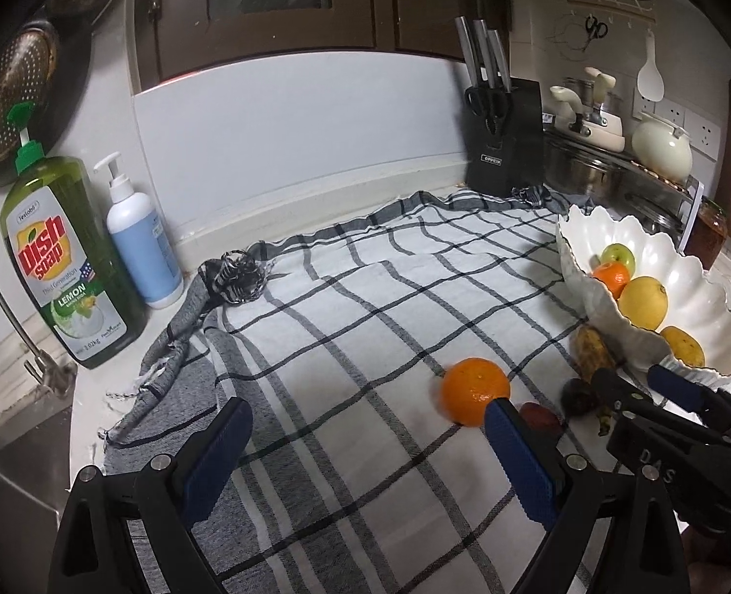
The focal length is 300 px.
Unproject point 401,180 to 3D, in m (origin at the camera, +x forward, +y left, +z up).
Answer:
(0.461, -0.057, 0.190)

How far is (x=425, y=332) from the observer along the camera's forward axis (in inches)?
9.67

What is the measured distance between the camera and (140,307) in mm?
270

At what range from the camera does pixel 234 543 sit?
0.12 m

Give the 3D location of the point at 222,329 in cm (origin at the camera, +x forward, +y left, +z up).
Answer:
(25.3, 13.1, -2.9)

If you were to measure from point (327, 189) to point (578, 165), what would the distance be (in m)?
0.52

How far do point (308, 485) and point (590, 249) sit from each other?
0.39 meters

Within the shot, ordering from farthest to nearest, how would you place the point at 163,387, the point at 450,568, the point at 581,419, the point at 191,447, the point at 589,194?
the point at 589,194 → the point at 163,387 → the point at 581,419 → the point at 450,568 → the point at 191,447

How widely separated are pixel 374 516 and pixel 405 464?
1.50 inches

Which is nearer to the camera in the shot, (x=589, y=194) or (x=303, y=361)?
(x=303, y=361)

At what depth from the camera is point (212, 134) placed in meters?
0.29

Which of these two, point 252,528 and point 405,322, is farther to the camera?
point 405,322

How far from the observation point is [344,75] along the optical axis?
331 mm

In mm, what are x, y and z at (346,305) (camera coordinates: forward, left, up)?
(277, 18, -8)

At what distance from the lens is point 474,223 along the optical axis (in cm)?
39.9

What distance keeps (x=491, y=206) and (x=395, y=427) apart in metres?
0.38

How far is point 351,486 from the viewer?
0.15 meters

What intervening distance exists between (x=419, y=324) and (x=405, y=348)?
29mm

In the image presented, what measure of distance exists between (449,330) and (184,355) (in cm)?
23.5

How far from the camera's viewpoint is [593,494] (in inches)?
1.81

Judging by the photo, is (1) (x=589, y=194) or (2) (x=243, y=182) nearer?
(2) (x=243, y=182)

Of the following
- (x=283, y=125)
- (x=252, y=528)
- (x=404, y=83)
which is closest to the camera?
(x=252, y=528)

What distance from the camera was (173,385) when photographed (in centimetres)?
21.2
